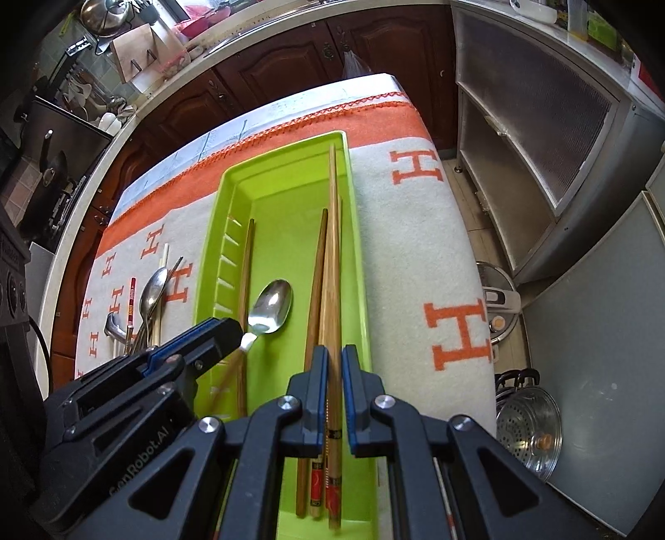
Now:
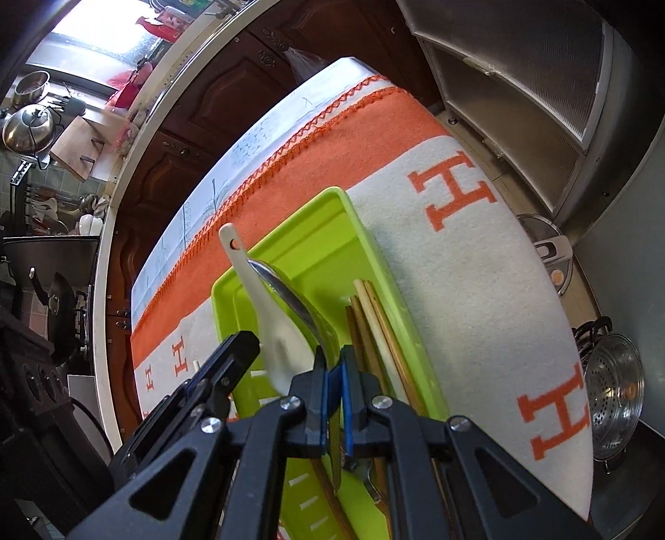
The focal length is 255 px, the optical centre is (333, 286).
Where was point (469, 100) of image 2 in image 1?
[478, 154]
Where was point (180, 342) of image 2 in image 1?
[159, 230]
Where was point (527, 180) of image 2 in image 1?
[501, 236]
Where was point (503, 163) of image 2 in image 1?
[486, 218]
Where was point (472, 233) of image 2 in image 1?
[418, 191]
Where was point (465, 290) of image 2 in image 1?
[401, 220]
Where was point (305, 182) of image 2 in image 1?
hidden
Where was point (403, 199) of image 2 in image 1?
[380, 163]
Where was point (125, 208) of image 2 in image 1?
[147, 122]
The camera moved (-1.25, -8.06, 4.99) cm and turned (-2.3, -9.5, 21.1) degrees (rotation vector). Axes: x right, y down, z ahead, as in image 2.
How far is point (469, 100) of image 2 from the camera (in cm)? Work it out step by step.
Match in image 1: (478, 154)
Lens distortion: too large to triangulate
Estimated depth ~ 52.4 cm
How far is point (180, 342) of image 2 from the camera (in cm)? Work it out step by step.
Match in image 1: (159, 230)
Lens distortion: too large to triangulate
Estimated depth ~ 28.2 cm
